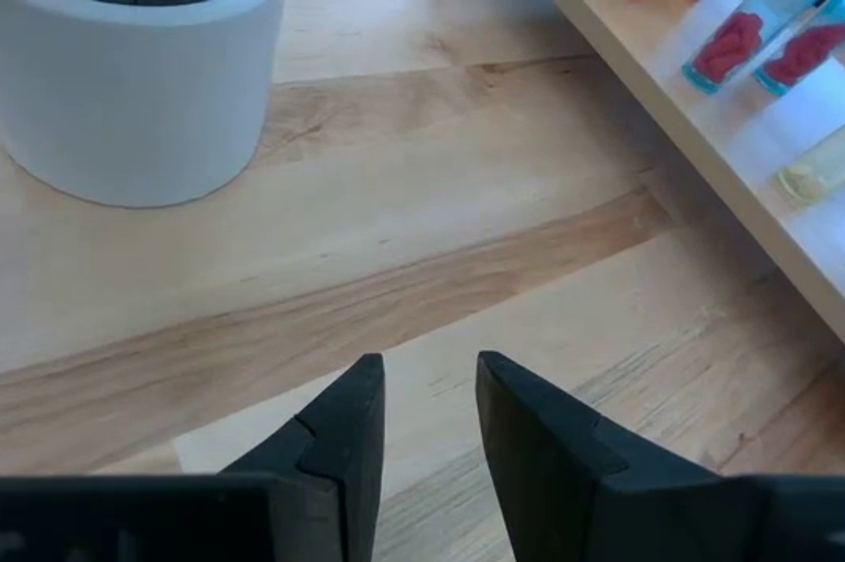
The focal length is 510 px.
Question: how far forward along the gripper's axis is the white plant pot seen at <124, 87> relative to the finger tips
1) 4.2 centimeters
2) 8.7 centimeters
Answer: 1

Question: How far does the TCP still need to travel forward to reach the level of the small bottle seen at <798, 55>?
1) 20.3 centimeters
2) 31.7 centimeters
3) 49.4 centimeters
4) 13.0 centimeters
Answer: 1

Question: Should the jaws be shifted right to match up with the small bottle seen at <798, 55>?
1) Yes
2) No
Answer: 1

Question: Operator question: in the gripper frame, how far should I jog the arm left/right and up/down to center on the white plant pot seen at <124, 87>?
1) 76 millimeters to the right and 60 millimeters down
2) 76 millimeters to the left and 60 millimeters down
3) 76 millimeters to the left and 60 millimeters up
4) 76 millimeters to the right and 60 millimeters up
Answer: 3

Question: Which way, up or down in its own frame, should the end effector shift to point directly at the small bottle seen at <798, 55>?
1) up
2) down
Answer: 1

